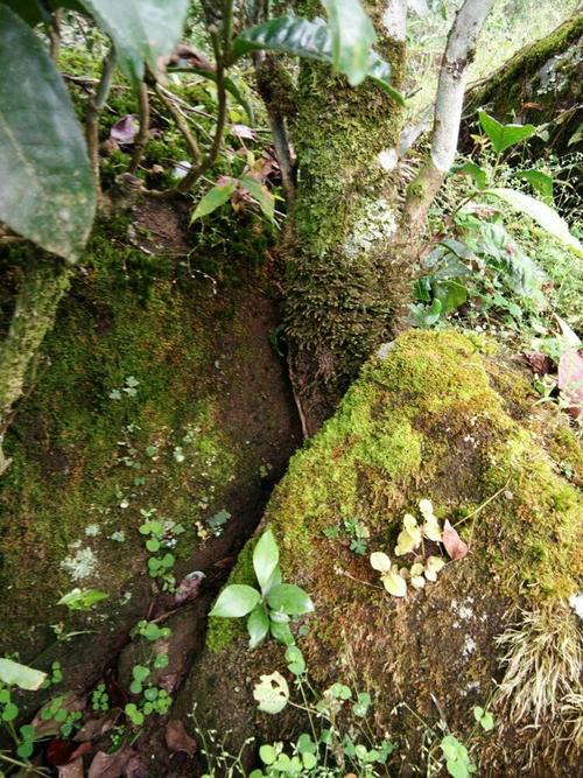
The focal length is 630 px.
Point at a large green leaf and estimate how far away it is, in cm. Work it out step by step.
Location: (307, 46)
Endpoints: (244, 30), (401, 95)
Span in the image = √((401 − 244)² + (95 − 30)²) = 170 px
True span ≈ 15.8 cm
Distance = focal length × true span / span in the image = 630 × 15.8 / 170 = 58.6 cm
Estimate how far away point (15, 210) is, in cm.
52.5
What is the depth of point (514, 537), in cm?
79.1
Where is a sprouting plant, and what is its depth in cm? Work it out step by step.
Location: (266, 598)
Endpoints: (264, 532), (264, 638)
Span in the image = 638 − 532 = 106 px
True span ≈ 12.6 cm
Distance = focal length × true span / span in the image = 630 × 12.6 / 106 = 74.9 cm
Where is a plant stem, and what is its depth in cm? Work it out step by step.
Location: (95, 116)
Endpoints: (98, 200), (110, 49)
Span in the image = √((110 − 98)² + (200 − 49)²) = 151 px
True span ≈ 15.0 cm
Distance = focal length × true span / span in the image = 630 × 15.0 / 151 = 62.6 cm
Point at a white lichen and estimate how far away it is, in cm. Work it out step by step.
Location: (371, 228)
Endpoints: (350, 257), (390, 204)
Span in the image = √((390 − 350)² + (257 − 204)²) = 66 px
True span ≈ 9.2 cm
Distance = focal length × true span / span in the image = 630 × 9.2 / 66 = 87.8 cm
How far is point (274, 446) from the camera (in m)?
0.954
